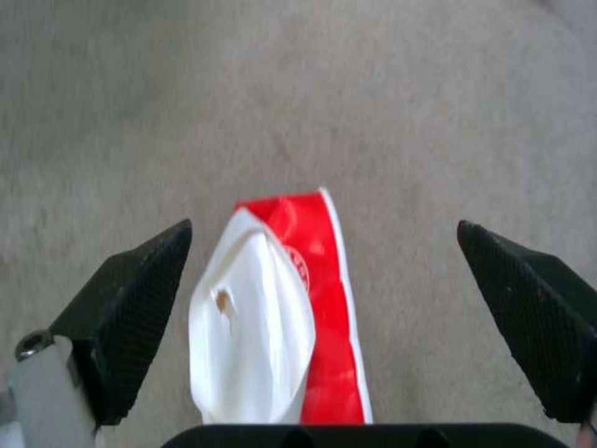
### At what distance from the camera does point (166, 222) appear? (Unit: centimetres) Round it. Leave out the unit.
22

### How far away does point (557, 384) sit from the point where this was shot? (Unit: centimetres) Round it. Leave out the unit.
8

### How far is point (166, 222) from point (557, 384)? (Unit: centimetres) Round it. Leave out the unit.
22

